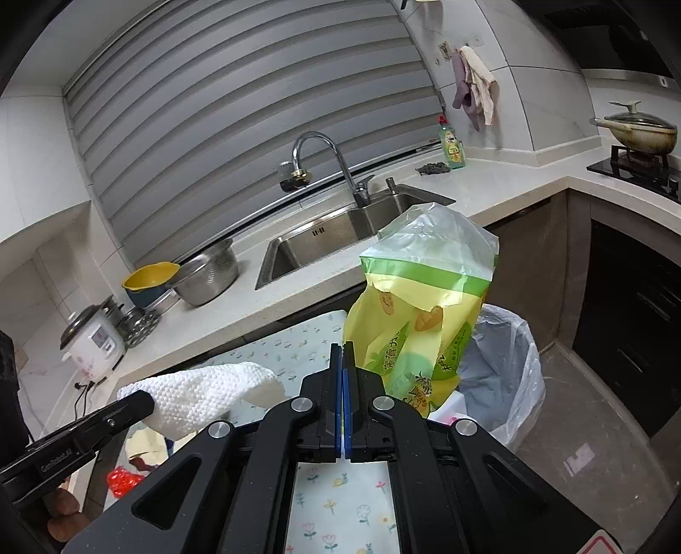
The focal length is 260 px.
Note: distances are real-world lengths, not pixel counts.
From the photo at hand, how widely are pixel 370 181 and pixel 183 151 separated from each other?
79.6cm

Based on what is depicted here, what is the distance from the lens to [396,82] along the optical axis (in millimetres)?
860

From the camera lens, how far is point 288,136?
91.3cm

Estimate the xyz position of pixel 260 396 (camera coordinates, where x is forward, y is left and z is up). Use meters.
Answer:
(0.179, 0.061, -0.082)

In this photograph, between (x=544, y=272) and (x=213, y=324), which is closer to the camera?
(x=213, y=324)

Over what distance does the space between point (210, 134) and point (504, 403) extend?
1253 mm

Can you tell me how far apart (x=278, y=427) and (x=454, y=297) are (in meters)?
0.09

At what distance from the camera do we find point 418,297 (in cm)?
11.6

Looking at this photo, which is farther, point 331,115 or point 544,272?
point 331,115

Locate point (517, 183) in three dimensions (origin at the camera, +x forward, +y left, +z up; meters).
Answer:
(0.575, -0.486, 0.285)

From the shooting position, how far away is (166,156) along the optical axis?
833 millimetres

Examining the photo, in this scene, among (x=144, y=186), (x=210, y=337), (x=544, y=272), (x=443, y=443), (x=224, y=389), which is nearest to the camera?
(x=443, y=443)

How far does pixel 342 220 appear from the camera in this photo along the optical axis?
0.98 meters

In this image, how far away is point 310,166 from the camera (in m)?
1.00

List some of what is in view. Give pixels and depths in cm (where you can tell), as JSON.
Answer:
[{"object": "rice cooker", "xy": [94, 341]}, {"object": "white-lined trash bin", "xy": [507, 375], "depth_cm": 37.7}, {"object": "yellow-green snack bag", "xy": [417, 324], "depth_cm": 11.8}, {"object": "towel", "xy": [204, 392], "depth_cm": 15.3}, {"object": "pot", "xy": [639, 132]}]

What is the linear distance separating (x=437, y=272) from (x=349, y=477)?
10.41 inches

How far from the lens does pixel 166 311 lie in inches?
34.65

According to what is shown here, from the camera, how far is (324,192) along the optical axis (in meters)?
1.03
